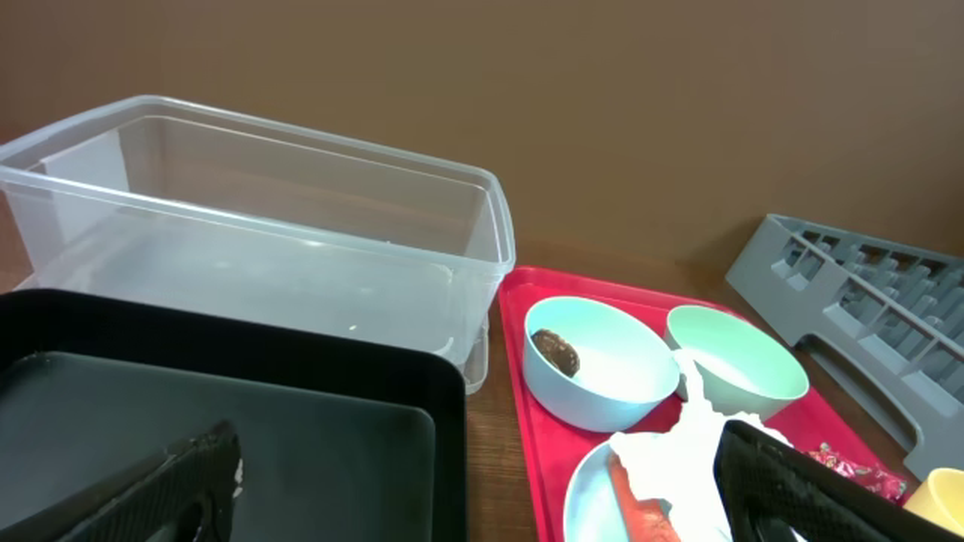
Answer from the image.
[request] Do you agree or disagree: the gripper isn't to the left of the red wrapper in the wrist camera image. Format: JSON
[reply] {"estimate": "disagree"}
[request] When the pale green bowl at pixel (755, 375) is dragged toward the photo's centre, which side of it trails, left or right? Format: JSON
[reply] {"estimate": "right"}
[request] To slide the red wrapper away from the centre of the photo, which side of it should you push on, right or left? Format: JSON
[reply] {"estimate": "left"}
